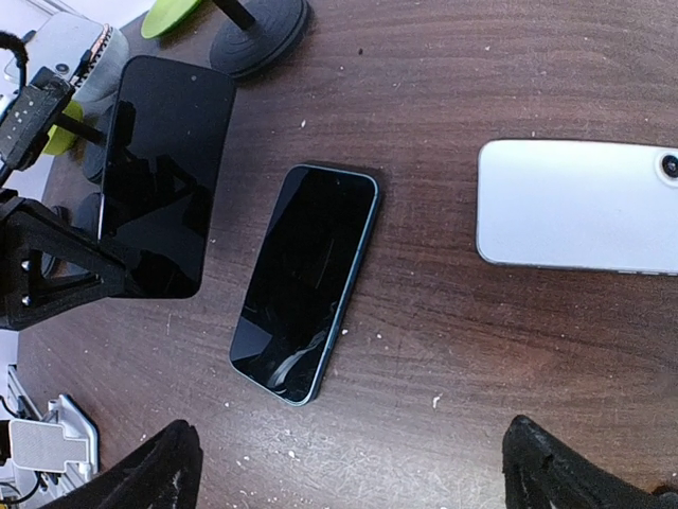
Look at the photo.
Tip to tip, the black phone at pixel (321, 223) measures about one hundred forty-eight millimetres.
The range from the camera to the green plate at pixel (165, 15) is four hundred millimetres.
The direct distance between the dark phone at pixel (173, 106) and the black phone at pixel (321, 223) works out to one hundred fourteen millimetres.
